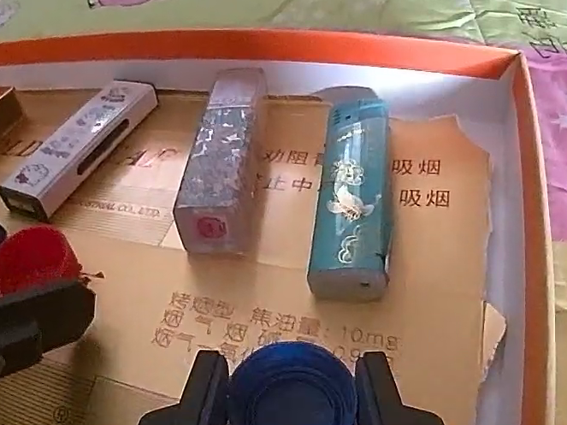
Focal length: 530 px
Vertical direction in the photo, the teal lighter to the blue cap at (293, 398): down.
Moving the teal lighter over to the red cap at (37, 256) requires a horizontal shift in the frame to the left.
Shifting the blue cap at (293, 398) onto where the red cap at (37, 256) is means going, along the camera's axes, 8.2 centimeters to the left, 3.2 centimeters up and 3.3 centimeters forward.
